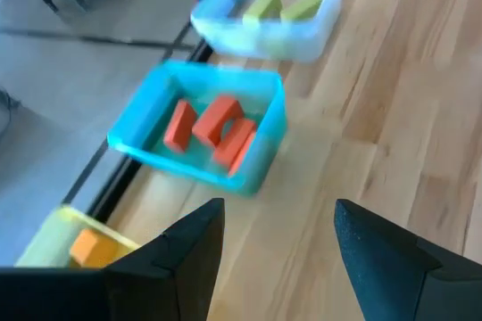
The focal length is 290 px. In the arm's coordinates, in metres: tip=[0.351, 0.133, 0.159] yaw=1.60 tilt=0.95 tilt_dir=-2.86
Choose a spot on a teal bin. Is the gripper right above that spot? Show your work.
Teal bin: pixel (265, 134)
Going straight down, the gripper lands at: (336, 284)
Offset right in the picture ≈ -0.043 m
Offset up in the picture ≈ 0.132 m
Picture right, in the arm's axes = (cos(yaw), sin(yaw)) = (cos(1.60), sin(1.60)) = (-0.029, 1.000)
Picture up, in the arm's axes = (-sin(yaw), cos(yaw)) = (-1.000, -0.029)
Move = offset right · picture right + offset up · picture up = -0.043 · (-0.029, 1.000) + 0.132 · (-1.000, -0.029) = (-0.131, -0.047) m
Goal = tip + move = (0.351, 0.133) + (-0.131, -0.047) = (0.220, 0.086) m
Length of the move = √((-0.131)² + (-0.047)²) = 0.139 m
Lined up (within 0.02 m)? 0.139 ≥ 0.02, so no
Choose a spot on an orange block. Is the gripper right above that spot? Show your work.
Orange block: pixel (87, 245)
Going straight down, the gripper lands at: (336, 284)
Offset right in the picture ≈ -0.254 m
Offset up in the picture ≈ 0.046 m
Picture right, in the arm's axes = (cos(yaw), sin(yaw)) = (cos(1.60), sin(1.60)) = (-0.029, 1.000)
Picture up, in the arm's axes = (-sin(yaw), cos(yaw)) = (-1.000, -0.029)
Move = offset right · picture right + offset up · picture up = -0.254 · (-0.029, 1.000) + 0.046 · (-1.000, -0.029) = (-0.039, -0.255) m
Goal = tip + move = (0.351, 0.133) + (-0.039, -0.255) = (0.312, -0.122) m
Length of the move = √((-0.039)² + (-0.255)²) = 0.258 m
Lined up (within 0.02 m)? 0.258 ≥ 0.02, so no
